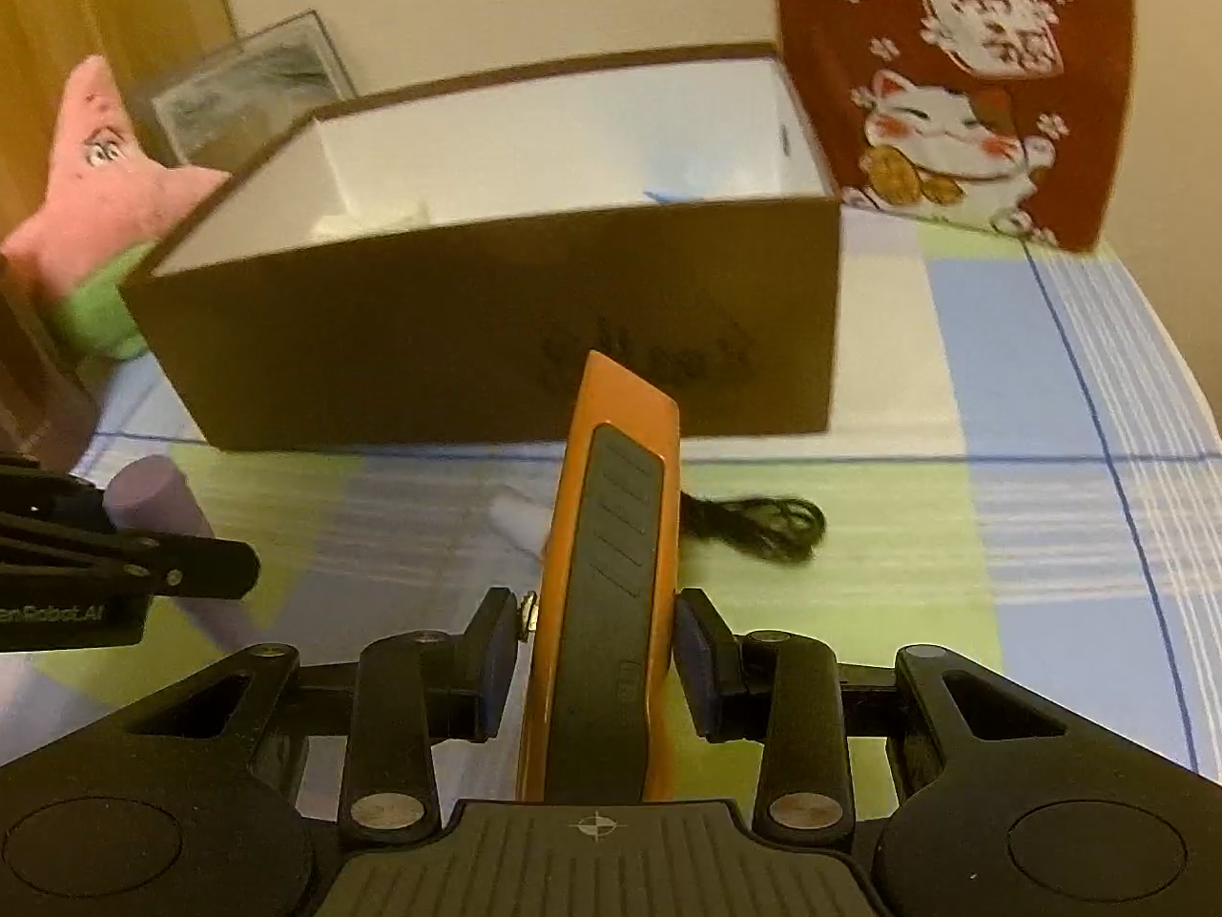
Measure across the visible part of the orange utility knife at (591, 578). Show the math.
Real size ≈ 2.7 cm
Opposite edges: (543, 576), (676, 582)
Size in the image = sqrt((676 - 543)^2 + (582 - 576)^2) = 133 px
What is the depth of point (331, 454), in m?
0.366
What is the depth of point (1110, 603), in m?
0.222
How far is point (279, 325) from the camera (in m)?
0.306
